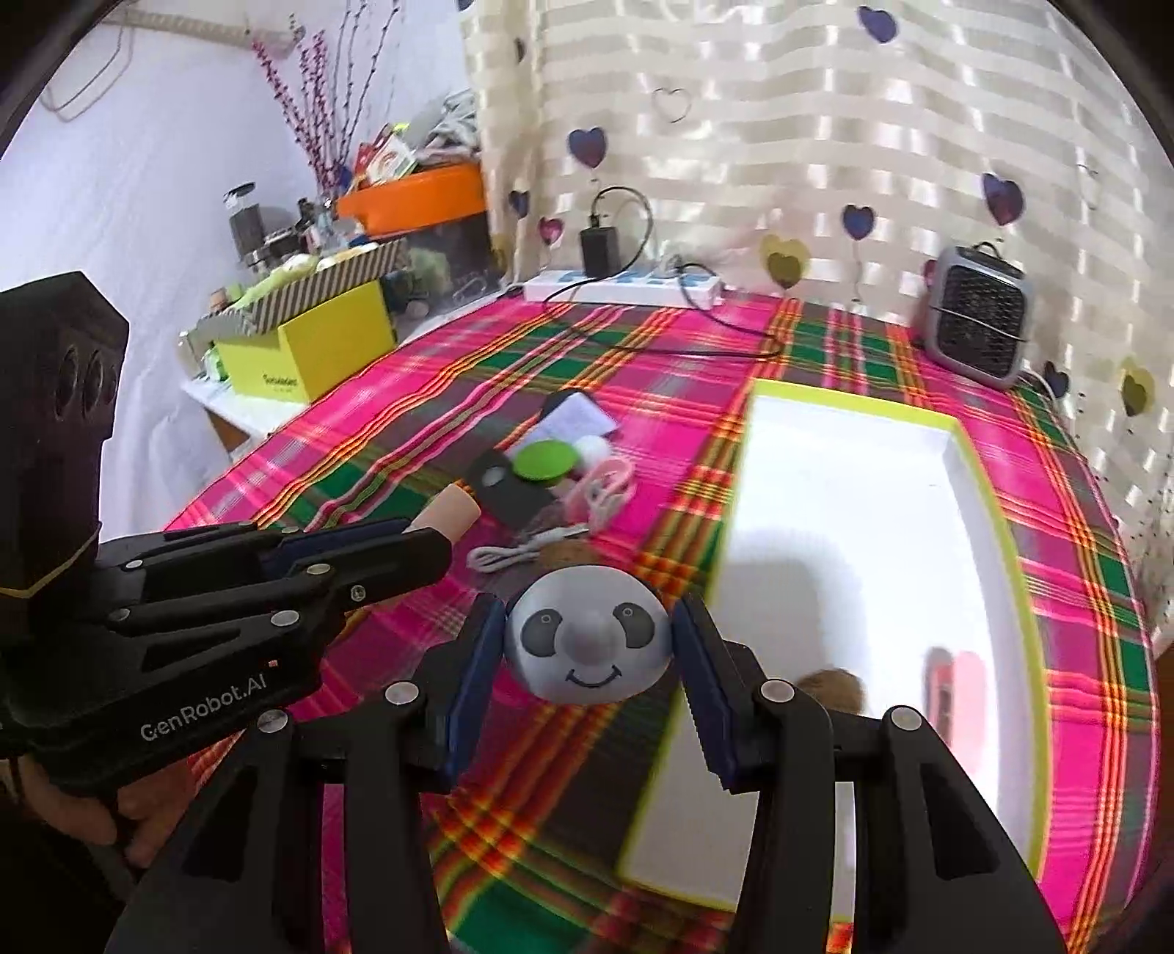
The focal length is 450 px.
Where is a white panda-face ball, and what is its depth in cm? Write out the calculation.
Location: (588, 637)
Edge pixels: (506, 634), (670, 634)
Size in pixels = 670 - 506 = 164 px
True size ≈ 4.2 cm
Distance = focal length * true size / size in pixels = 450 * 4.2 / 164 = 11.5 cm
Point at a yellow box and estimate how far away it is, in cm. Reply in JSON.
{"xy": [312, 352], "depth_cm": 40.6}
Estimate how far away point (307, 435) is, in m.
0.366
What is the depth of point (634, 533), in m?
0.230
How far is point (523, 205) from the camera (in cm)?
55.9
